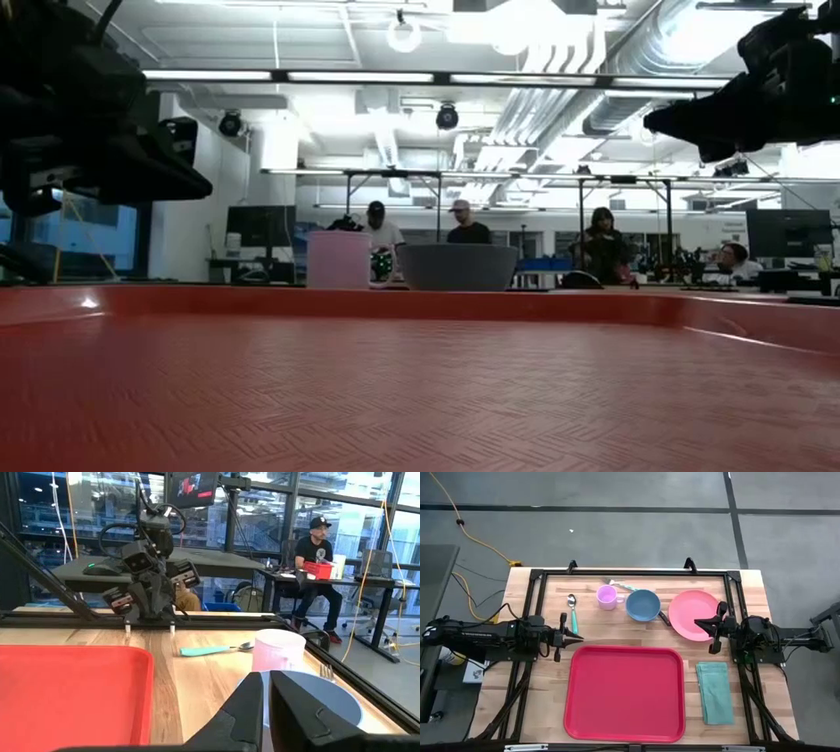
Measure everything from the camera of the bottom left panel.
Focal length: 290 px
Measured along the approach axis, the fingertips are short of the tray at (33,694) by 24cm.
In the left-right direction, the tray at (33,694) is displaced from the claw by 29cm left.
